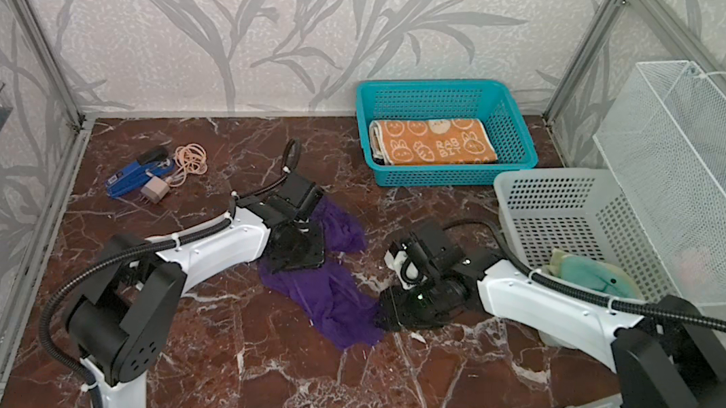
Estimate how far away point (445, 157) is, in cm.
113.3
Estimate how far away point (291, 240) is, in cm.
73.8
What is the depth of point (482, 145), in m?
1.15
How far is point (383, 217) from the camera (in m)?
1.06
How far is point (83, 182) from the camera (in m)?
1.13
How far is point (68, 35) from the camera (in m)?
1.11
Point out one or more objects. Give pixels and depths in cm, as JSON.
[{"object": "orange patterned towel", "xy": [397, 141], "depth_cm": 114.0}, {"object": "purple cloth", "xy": [331, 297], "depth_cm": 90.2}, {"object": "teal plastic basket", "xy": [490, 101], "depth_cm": 119.5}, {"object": "beige rubber bands", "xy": [190, 158], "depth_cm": 114.7}, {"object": "white plastic laundry basket", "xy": [531, 215], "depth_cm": 106.4}]
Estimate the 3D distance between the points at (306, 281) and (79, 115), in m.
0.74
